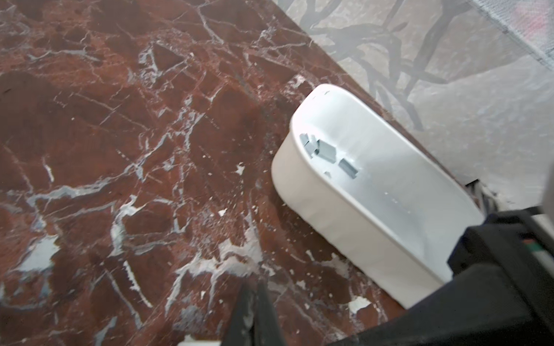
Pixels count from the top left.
How far is the spot at pixel x=273, y=65 from me, looking through this camera?
Answer:
15.5 in
How far is the spot at pixel x=215, y=208 from me, looking through this camera?
Answer:
8.2 in
How far is the spot at pixel x=508, y=120 from me, looking through this camera?
Answer:
20.1 in
How far is the spot at pixel x=25, y=137 from me, looking through this camera?
Answer:
6.2 in
How far is the spot at pixel x=510, y=86 from me, looking through this camera?
Answer:
19.2 in
